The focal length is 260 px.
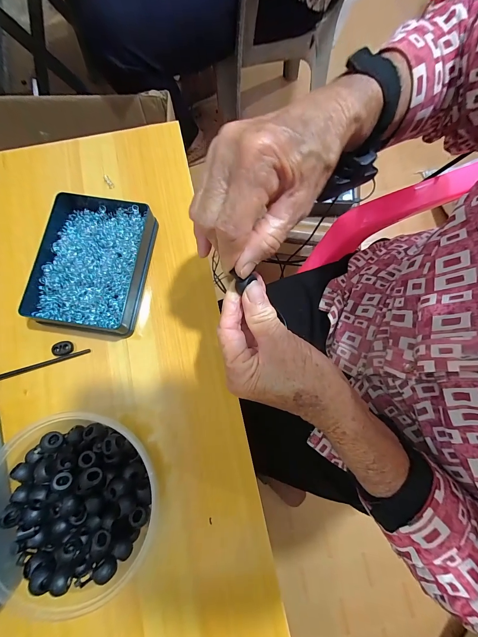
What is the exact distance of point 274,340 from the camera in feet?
0.629

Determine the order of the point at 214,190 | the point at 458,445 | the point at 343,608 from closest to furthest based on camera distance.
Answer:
the point at 214,190 → the point at 458,445 → the point at 343,608

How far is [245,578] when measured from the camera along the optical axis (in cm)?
23.3

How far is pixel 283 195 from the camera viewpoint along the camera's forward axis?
174mm

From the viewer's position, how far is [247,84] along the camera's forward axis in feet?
3.371

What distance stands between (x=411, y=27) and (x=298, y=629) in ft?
3.471

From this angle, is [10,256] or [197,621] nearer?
[197,621]

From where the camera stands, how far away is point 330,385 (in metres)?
0.183

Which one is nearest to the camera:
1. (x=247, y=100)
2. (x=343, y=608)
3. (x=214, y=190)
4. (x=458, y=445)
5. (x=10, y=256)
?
(x=214, y=190)

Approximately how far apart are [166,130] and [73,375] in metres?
0.332

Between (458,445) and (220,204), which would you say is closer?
(220,204)

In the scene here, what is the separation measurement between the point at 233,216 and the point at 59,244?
239 mm

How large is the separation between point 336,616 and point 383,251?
887 mm

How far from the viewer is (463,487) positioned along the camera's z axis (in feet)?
0.732

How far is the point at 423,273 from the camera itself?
25.5 cm

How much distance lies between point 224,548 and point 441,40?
0.474 metres

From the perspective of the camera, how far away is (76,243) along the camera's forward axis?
297 mm

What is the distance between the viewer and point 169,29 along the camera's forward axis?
57.3 centimetres

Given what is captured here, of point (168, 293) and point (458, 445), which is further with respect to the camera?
point (168, 293)

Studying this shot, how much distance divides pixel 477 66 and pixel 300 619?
3.307ft

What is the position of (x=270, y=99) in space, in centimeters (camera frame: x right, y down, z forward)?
(11.9, -83.7, 106.7)

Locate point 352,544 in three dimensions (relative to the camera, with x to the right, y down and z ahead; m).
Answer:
(0.302, 0.601, 0.672)

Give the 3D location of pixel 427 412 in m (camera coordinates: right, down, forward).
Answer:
(0.173, 0.087, 0.241)
